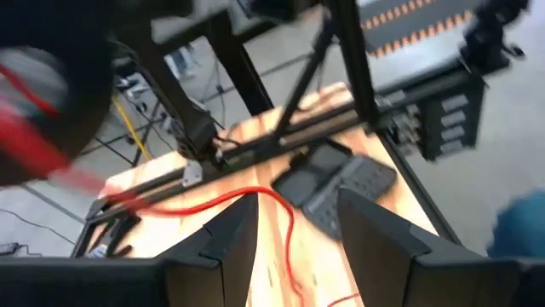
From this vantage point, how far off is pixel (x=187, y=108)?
around 53.3 centimetres
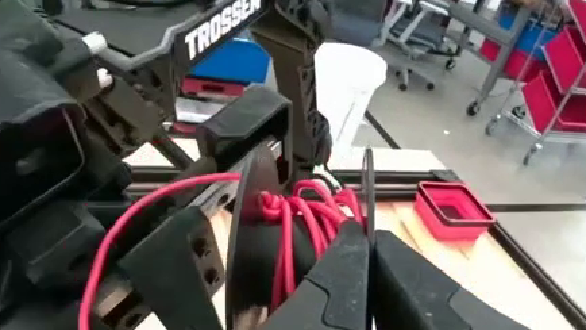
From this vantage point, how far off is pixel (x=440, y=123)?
around 326.1 centimetres
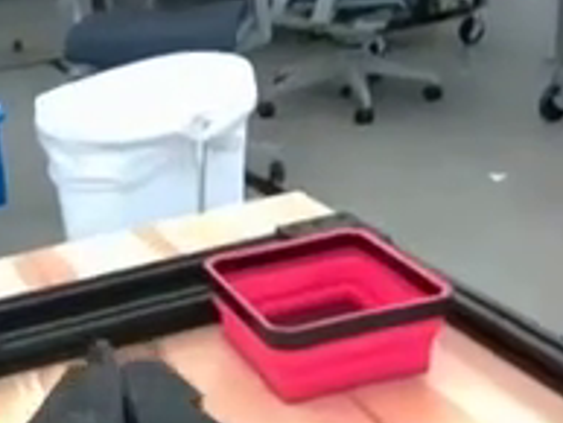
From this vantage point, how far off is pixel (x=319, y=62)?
around 401.3 centimetres
